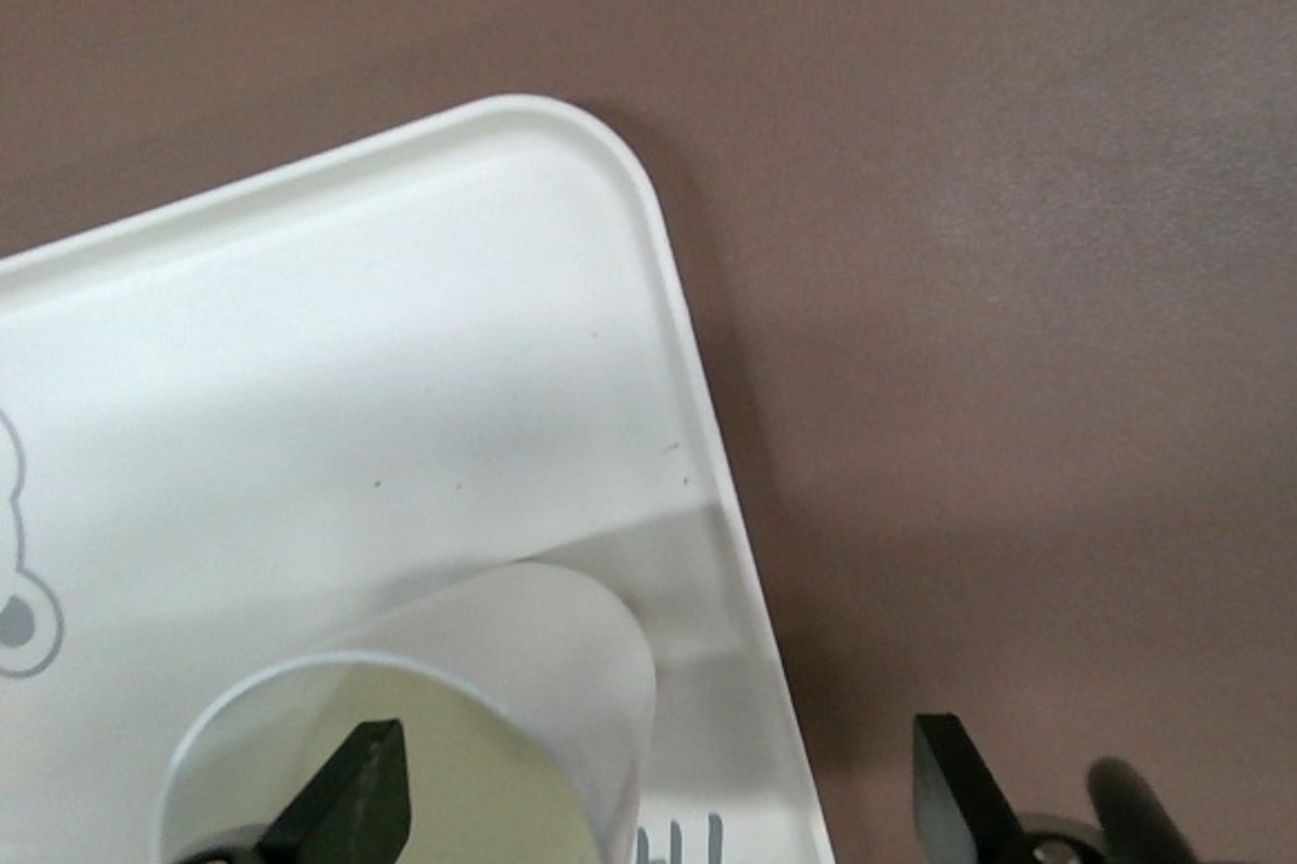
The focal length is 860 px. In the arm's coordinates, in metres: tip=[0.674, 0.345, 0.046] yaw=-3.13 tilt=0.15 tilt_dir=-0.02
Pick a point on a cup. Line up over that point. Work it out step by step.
Cup: at (516, 674)
Where the gripper would land: (659, 729)
Offset right in the image ~ -0.019 m
Offset up in the image ~ 0.019 m
Image right, in the arm's axes = (cos(yaw), sin(yaw)) = (cos(-3.13), sin(-3.13)) = (-1.000, -0.012)
Image up, in the arm's axes = (-sin(yaw), cos(yaw)) = (0.012, -1.000)
Move = offset right * image right + offset up * image up = -0.019 * (-1.000, -0.012) + 0.019 * (0.012, -1.000) = (0.019, -0.019) m
New position = tip + move = (0.674, 0.345) + (0.019, -0.019) = (0.693, 0.326) m
Distance to move = sqrt(0.019**2 + (-0.019)**2) = 0.027 m
Already lined up (within 0.02 m)? 0.027 >= 0.02, so no
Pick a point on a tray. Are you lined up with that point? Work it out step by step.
Tray: at (358, 378)
Where the gripper would land: (659, 729)
Offset right in the image ~ -0.081 m
Offset up in the image ~ 0.065 m
Image right, in the arm's axes = (cos(yaw), sin(yaw)) = (cos(-3.13), sin(-3.13)) = (-1.000, -0.012)
Image up, in the arm's axes = (-sin(yaw), cos(yaw)) = (0.012, -1.000)
Move = offset right * image right + offset up * image up = -0.081 * (-1.000, -0.012) + 0.065 * (0.012, -1.000) = (0.082, -0.064) m
New position = tip + move = (0.674, 0.345) + (0.082, -0.064) = (0.756, 0.281) m
Distance to move = sqrt(0.082**2 + (-0.064)**2) = 0.104 m
Lined up (within 0.02 m)? 0.104 >= 0.02, so no
